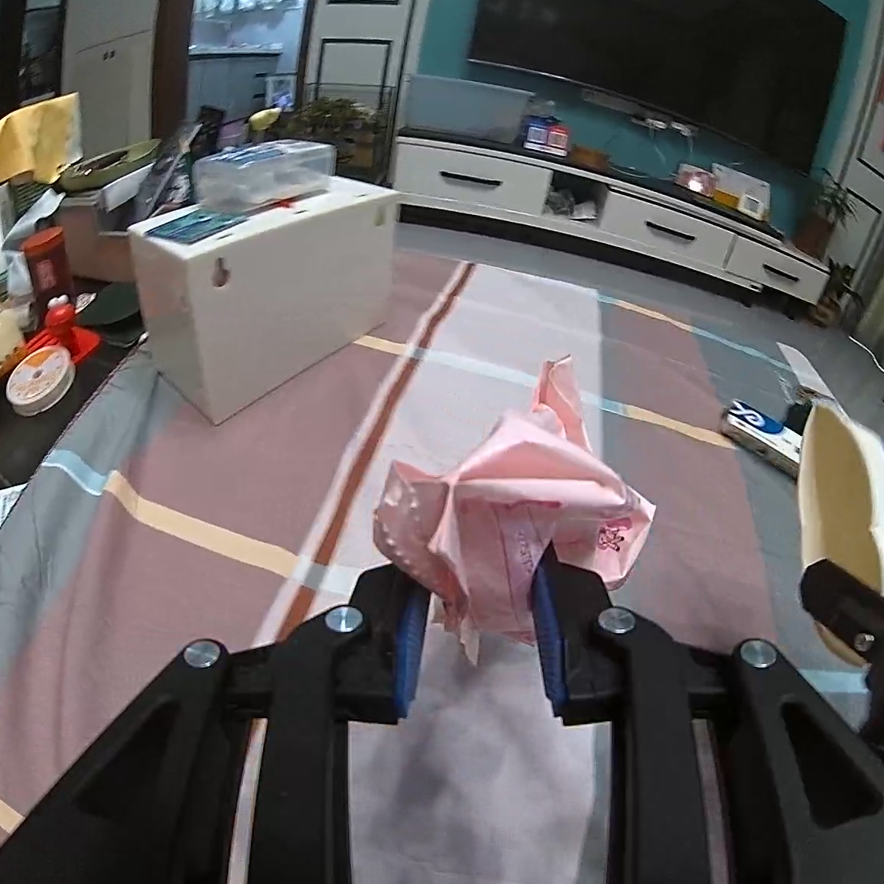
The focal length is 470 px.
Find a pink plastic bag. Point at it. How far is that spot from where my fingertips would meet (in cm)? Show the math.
Where the fingertips would meet: pixel (477, 538), depth ≈ 13.1 cm
Pink plastic bag: pixel (471, 531), depth ≈ 9.3 cm
Forward = object depth − fingertip depth = 9.3 − 13.1 = -3.8 cm
Right of the fingertips ≈ -0.1 cm
Down from the fingertips ≈ -1.1 cm
Straight-line distance = √(forward² + right² + down²) = √((-3.8)² + (-0.1)² + (-1.1)²) = 4.0 cm
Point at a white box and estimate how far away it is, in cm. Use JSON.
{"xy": [305, 276], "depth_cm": 28.2}
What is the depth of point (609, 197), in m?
1.657
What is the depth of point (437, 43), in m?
1.516
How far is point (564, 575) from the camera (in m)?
0.091
